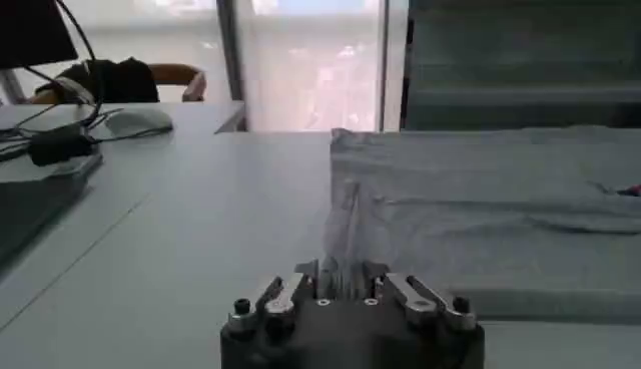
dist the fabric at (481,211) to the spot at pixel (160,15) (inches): 67.9
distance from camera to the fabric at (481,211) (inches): 10.7
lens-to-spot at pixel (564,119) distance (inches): 51.5
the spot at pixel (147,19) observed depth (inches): 60.2
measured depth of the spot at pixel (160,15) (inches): 59.6
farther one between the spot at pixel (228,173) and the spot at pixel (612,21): spot at pixel (612,21)
